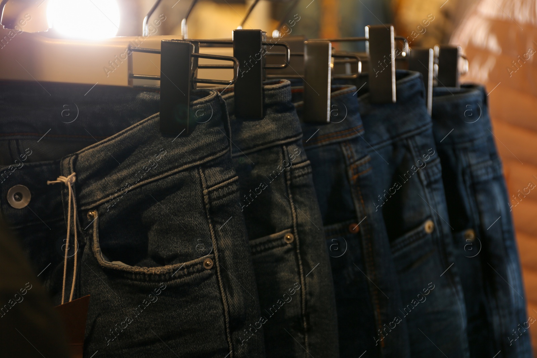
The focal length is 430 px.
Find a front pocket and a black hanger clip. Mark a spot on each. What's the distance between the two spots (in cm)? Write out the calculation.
Front pocket: at (150, 271), depth ≈ 24.0 cm
Black hanger clip: at (180, 83), depth ≈ 24.3 cm
Gap in the image plane ≈ 10.7 cm
Depth gap = 24.3 - 24.0 = 0.3 cm
Distance = sqrt(gap in the image plane^2 + depth gap^2) = sqrt(10.7^2 + 0.3^2) = 10.7 cm
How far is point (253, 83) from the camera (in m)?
0.270
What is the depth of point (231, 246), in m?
0.240
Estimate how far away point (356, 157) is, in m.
0.315
